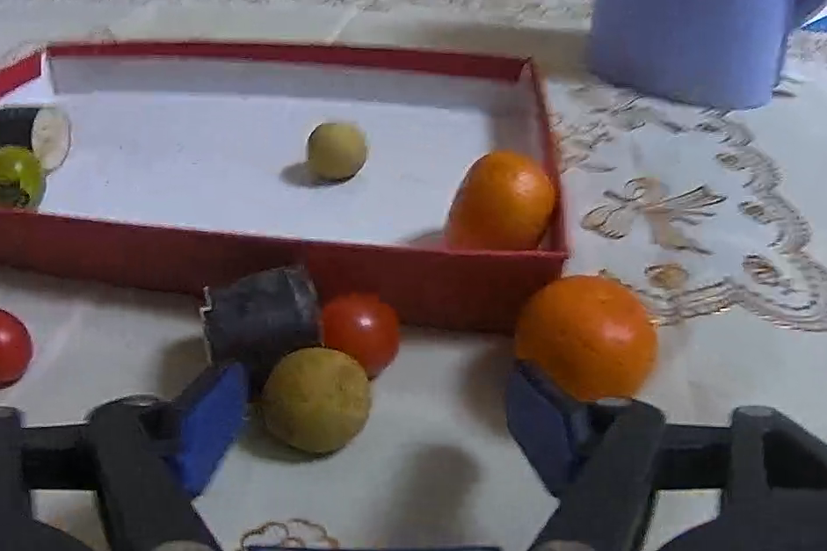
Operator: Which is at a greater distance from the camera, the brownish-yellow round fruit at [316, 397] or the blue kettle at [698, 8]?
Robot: blue kettle
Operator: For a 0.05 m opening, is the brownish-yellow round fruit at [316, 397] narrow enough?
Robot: yes
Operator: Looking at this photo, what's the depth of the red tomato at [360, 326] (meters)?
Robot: 0.189
